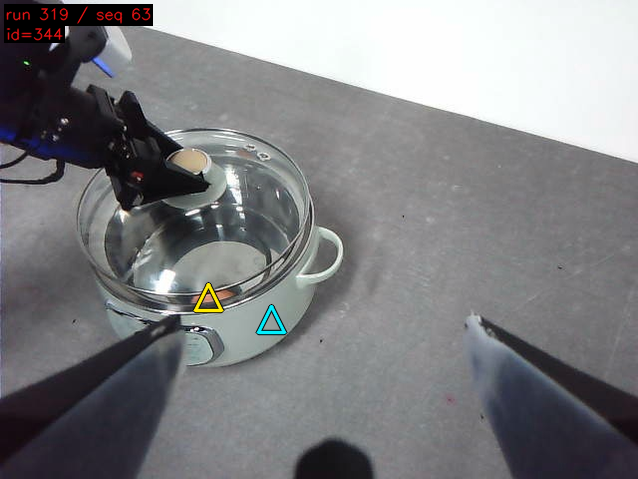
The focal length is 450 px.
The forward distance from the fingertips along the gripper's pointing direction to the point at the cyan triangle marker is 28.5 centimeters.
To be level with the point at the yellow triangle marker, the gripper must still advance 24.7 centimeters.
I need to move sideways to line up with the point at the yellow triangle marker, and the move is 10.7 centimeters left.
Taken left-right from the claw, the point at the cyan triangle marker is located 5.7 centimeters left.
